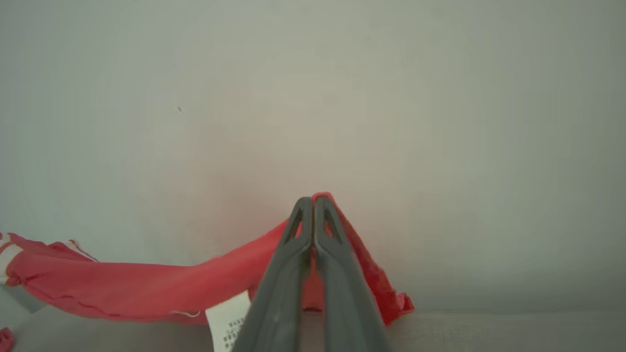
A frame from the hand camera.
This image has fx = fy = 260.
pixel 388,228 or pixel 310,24 nearer camera:
pixel 310,24
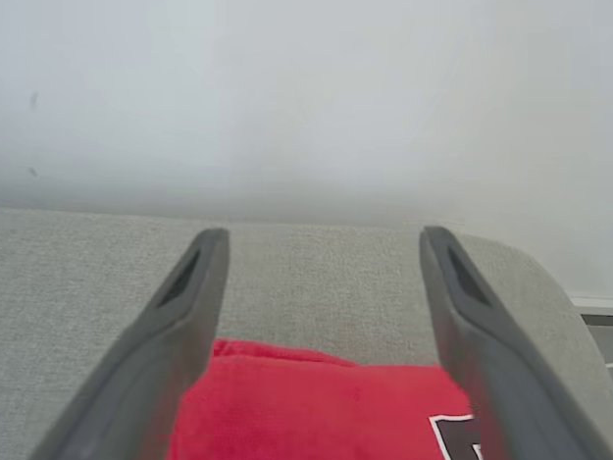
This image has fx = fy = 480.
pixel 422,171 or the folded red garment at 320,447 nearer camera:
folded red garment at 320,447
